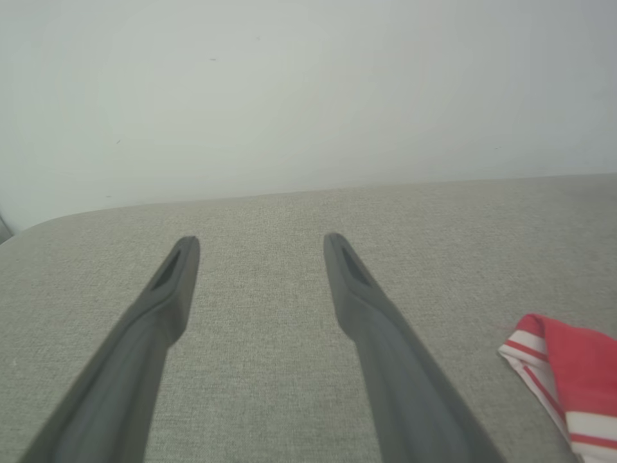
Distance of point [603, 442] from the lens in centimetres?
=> 15.0 centimetres.
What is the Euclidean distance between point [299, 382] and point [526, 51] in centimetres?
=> 60.8 centimetres.
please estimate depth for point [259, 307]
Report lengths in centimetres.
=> 24.2 centimetres.
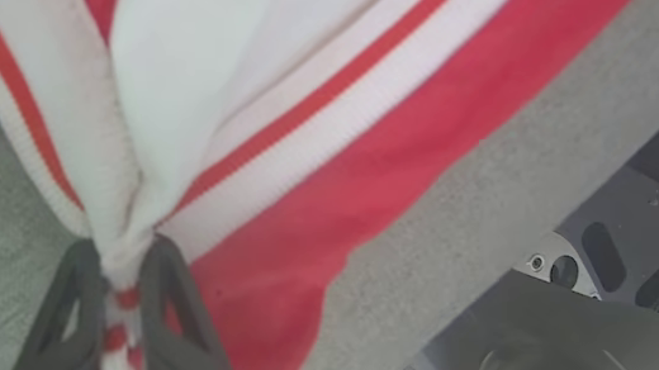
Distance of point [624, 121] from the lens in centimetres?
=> 20.4 centimetres.
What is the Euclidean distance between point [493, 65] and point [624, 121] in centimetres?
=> 6.5 centimetres.
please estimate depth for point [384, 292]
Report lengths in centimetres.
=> 17.8 centimetres.
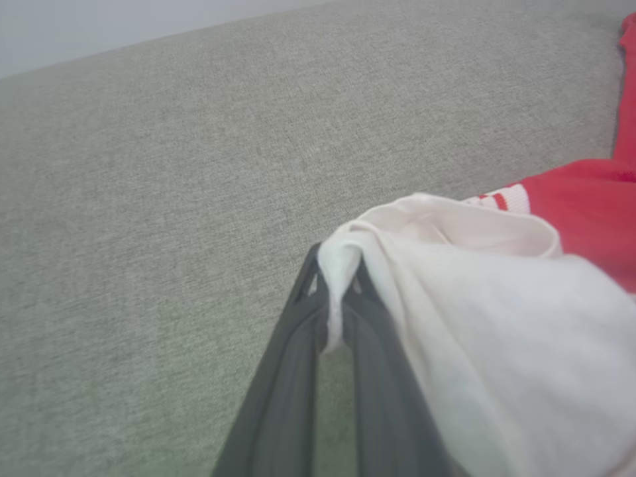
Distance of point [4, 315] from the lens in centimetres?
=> 14.9 centimetres.
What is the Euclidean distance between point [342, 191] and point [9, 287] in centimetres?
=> 16.0 centimetres.
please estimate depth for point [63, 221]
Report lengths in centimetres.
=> 17.4 centimetres.
